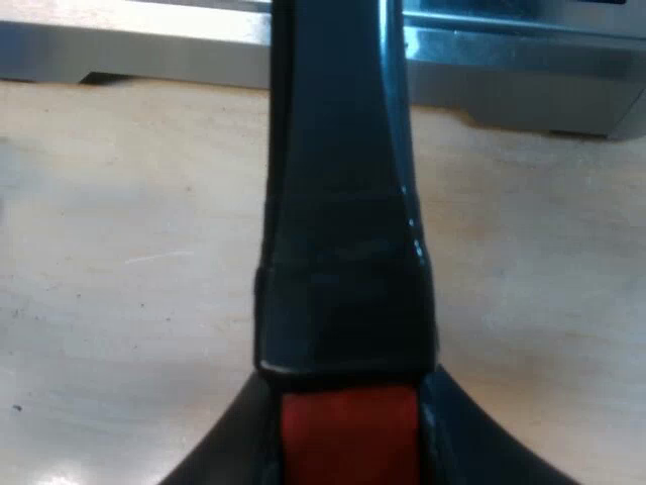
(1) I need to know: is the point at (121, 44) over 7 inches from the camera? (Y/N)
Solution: Y
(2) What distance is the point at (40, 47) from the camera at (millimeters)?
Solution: Close to 244 millimeters.
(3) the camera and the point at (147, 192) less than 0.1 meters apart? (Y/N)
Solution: N
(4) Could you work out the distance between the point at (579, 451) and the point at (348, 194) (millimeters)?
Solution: Around 222 millimeters, point to point.
